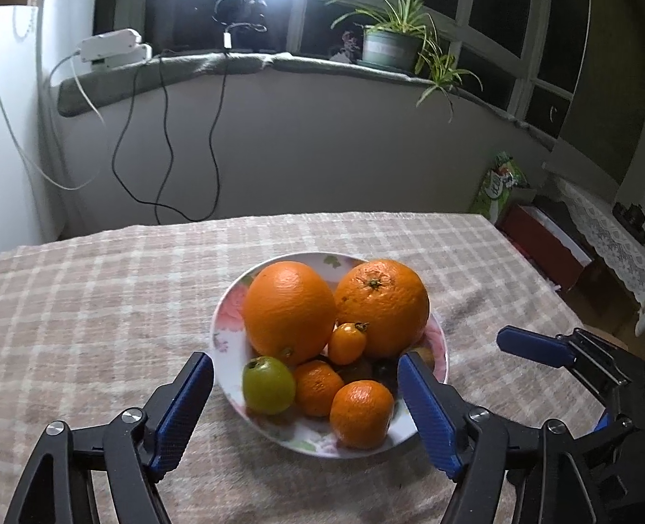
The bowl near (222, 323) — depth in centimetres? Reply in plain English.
The bowl near (222, 323) lies at roughly 20 centimetres from the camera.
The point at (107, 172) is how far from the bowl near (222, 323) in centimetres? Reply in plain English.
The bowl near (222, 323) and the point at (107, 172) are 50 centimetres apart.
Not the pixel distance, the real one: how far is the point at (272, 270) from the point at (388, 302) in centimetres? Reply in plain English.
The distance separating the point at (272, 270) and the point at (388, 302) is roughly 8 centimetres.
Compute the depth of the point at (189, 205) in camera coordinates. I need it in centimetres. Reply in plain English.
The camera's distance to the point at (189, 205) comes out to 59 centimetres.
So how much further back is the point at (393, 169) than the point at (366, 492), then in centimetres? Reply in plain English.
From the camera, the point at (393, 169) is more distant than the point at (366, 492) by 58 centimetres.
